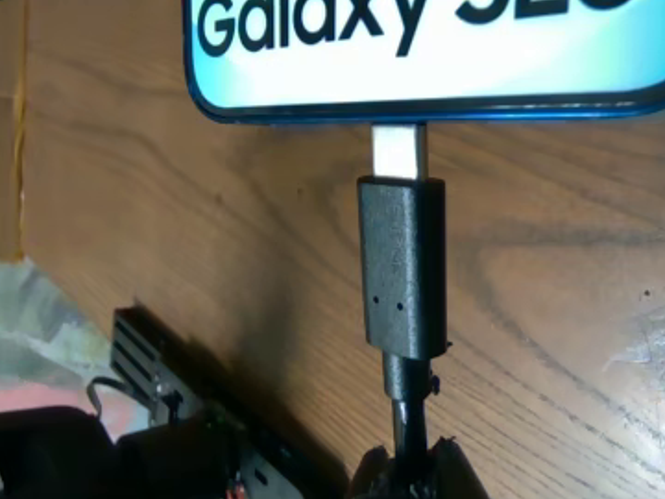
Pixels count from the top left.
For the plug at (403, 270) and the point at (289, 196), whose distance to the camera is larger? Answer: Probably the point at (289, 196).
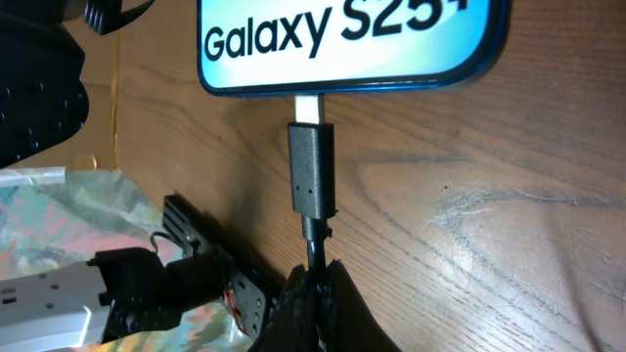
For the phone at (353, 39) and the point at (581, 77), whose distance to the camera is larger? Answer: Probably the point at (581, 77).
